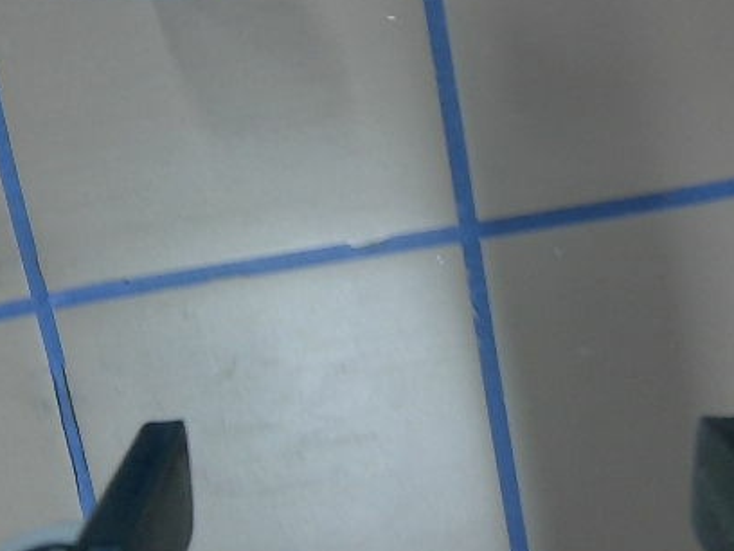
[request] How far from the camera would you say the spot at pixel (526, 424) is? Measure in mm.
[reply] 449 mm
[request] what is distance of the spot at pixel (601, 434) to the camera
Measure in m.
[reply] 0.446 m
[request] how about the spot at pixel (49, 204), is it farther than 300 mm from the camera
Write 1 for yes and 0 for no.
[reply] 1
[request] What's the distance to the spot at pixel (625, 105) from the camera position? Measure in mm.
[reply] 407 mm
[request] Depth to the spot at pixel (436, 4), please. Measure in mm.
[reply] 406 mm
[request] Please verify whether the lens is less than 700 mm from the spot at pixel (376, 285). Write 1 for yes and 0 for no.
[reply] 1
